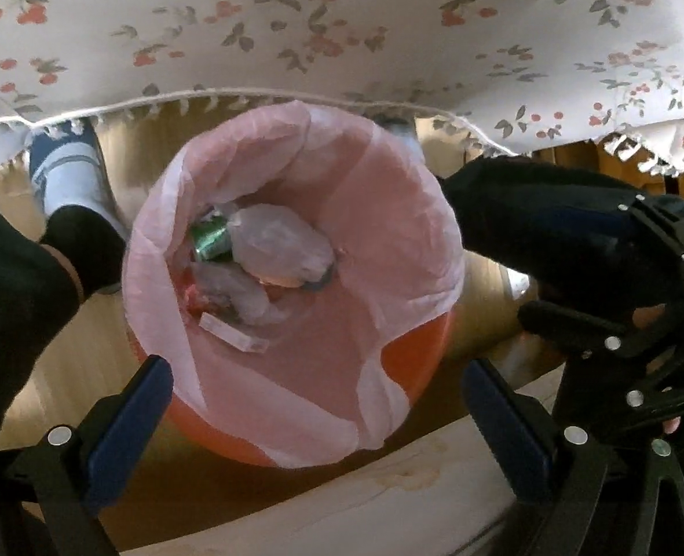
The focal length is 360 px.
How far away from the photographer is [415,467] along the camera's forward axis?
0.335 m

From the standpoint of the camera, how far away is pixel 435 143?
22.78 inches

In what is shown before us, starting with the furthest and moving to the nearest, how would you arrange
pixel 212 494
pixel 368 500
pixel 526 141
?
pixel 212 494, pixel 526 141, pixel 368 500

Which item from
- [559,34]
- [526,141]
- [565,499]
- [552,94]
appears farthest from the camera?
[526,141]

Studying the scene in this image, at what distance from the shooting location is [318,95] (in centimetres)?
26.7

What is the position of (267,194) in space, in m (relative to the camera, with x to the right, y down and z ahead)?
(-0.089, -0.100, 0.415)

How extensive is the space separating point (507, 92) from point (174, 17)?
27.1 cm

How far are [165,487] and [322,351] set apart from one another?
362 mm

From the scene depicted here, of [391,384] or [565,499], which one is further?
[391,384]

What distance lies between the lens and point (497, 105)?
29.2 centimetres

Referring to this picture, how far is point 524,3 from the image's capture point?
0.398 feet

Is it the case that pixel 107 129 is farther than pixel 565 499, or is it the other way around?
pixel 107 129

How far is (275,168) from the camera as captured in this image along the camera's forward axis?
325 mm

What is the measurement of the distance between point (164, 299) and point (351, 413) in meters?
0.205

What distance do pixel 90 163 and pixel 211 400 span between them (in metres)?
0.336

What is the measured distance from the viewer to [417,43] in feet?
0.593

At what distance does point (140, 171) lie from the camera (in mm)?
429

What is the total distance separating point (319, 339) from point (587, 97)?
39.5cm

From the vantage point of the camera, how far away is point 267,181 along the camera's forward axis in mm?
369

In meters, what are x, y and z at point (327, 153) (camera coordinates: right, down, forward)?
(-0.012, -0.111, 0.304)

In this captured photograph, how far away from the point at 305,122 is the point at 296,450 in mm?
280

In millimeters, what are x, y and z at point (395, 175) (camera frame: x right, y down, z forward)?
(50, -93, 315)

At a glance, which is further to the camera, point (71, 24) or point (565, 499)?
point (71, 24)
